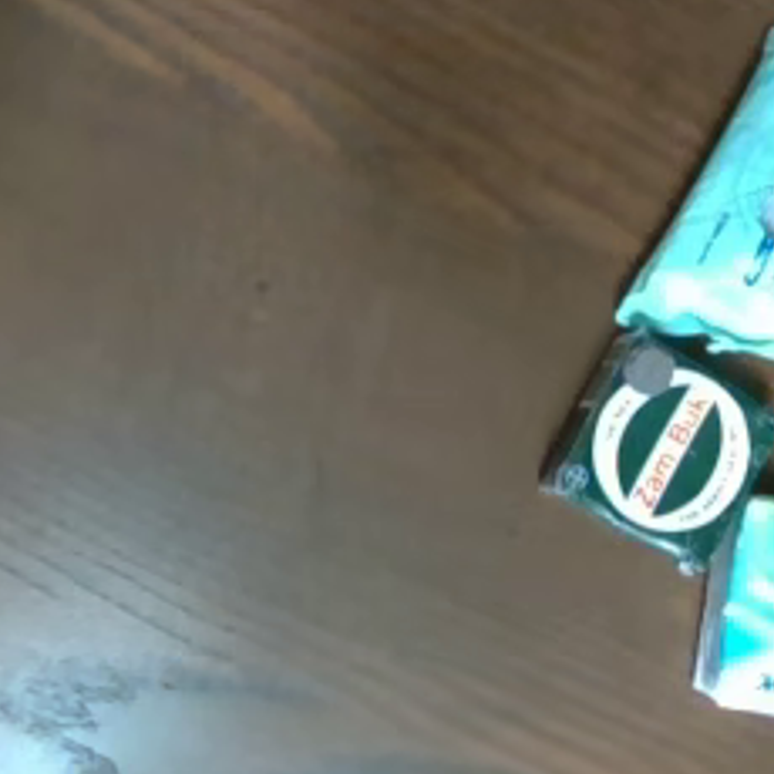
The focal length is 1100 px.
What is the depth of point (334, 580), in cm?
38.9
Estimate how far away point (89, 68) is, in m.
0.382
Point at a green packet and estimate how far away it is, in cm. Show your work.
Position in the image: (671, 435)
Edge pixels: (579, 400), (744, 497)
Apparent span = sqrt((744 - 579)**2 + (497 - 400)**2) = 191 px
Real span ~ 6.7 cm
Distance = focal length * real span / apparent span = 1100 * 6.7 / 191 = 38.6 cm
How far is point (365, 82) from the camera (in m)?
0.392
